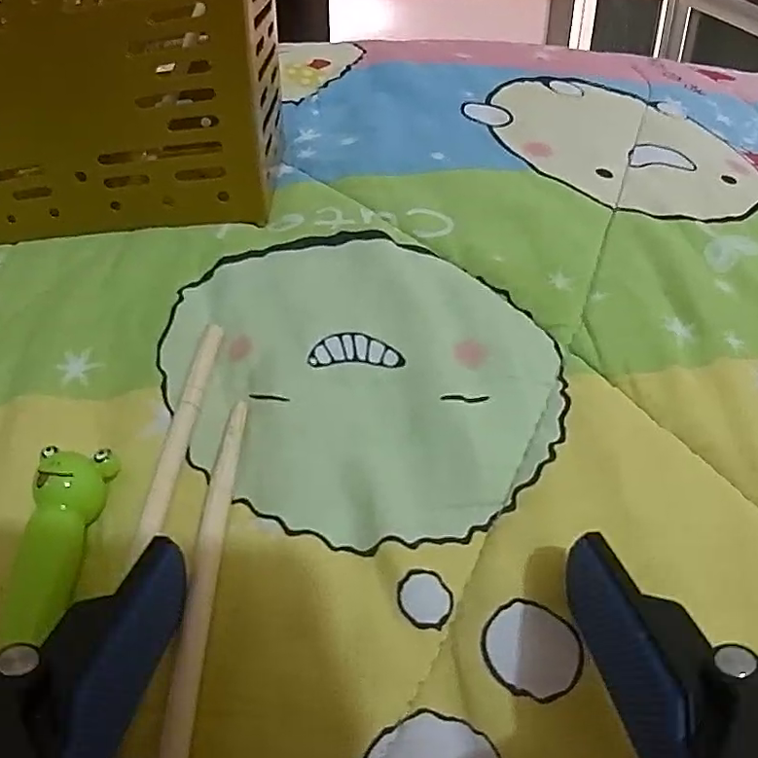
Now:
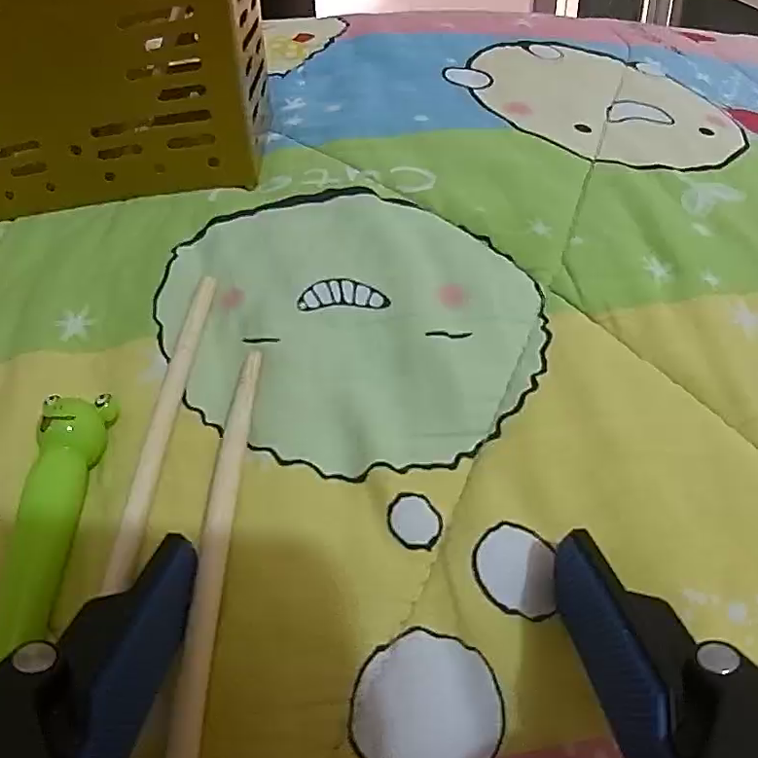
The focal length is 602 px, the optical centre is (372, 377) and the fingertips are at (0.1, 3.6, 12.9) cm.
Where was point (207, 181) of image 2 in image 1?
[216, 216]
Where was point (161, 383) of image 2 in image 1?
[163, 439]
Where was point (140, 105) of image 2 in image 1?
[149, 134]
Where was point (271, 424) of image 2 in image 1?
[279, 491]
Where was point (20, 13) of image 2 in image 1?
[28, 30]
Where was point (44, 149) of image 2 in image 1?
[48, 173]
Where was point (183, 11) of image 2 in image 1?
[197, 36]
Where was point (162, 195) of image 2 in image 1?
[170, 228]
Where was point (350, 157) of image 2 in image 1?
[365, 196]
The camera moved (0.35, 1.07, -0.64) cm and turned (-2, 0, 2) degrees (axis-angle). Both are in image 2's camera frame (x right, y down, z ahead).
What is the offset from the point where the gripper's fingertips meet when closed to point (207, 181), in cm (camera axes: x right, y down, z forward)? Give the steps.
Same point in image 1: (216, 216)
Lens distortion: too large to triangulate
Estimated depth ≈ 22.5 cm
Right of the camera ≈ -6.6 cm
Down from the camera ≈ -7.8 cm
Offset = (right, down, depth) − fingertips = (-6.6, -7.8, 22.5) − (0.1, 3.6, 12.9) = (-6.7, -11.4, 9.6) cm
Between the fingers? no
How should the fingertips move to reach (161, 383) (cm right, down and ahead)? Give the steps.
Same point in image 1: (163, 439)
Lens distortion: small
With the camera's turn undone = (163, 439) rotated by (2, 0, -2) degrees = (166, 425)
Parallax in y = 425 − 383 = 42 px
Pixels from centre = 425 − 377 = 48 px
Depth = (focal length × move down − pixels from centre × move ahead) ÷ parallax = (602 × 1.07 − 48 × (-0.64)) ÷ 42 = (644.14 − (-30.72)) ÷ 42 = 674.86 ÷ 42 = 16.1 cm
Right of the camera ≈ -5.9 cm
Down from the camera ≈ 0.2 cm
Offset = (right, down, depth) − fingertips = (-5.9, 0.2, 16.1) − (0.1, 3.6, 12.9) = (-6.0, -3.4, 3.2) cm
Between the fingers? no
